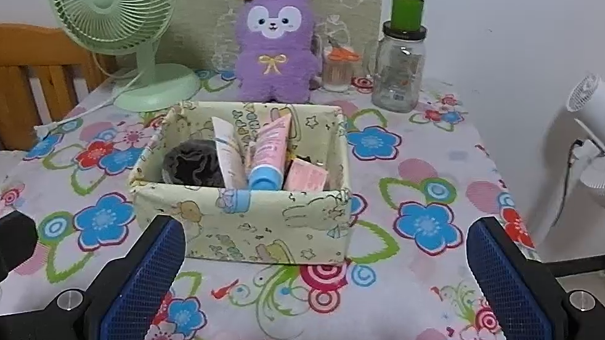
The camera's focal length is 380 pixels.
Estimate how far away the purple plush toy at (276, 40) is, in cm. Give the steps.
Physical size ≈ 13.2 cm
Endpoints: (236, 40), (313, 40)
Size in the image = 313 - 236 = 77 px
Distance = focal length * physical size / size in the image = 380 * 13.2 / 77 = 65.1 cm
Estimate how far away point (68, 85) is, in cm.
75.5
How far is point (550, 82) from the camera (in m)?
0.745
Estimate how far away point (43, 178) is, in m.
0.421
